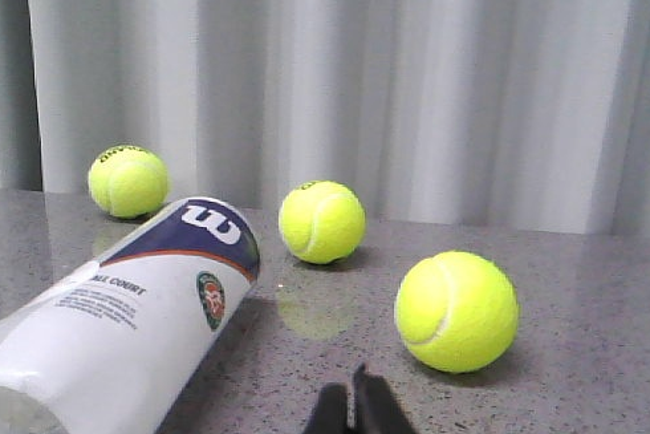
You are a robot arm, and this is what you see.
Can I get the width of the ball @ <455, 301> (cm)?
About 6.6 centimeters.
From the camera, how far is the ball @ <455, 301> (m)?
It's 0.337 meters away.
